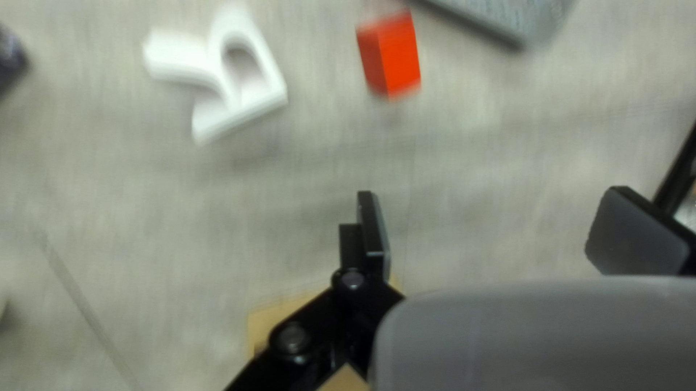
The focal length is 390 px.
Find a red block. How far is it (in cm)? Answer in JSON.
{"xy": [389, 54], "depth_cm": 25.8}
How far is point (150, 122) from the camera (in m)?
0.28
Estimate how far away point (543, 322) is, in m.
0.07
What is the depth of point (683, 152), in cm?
41.0
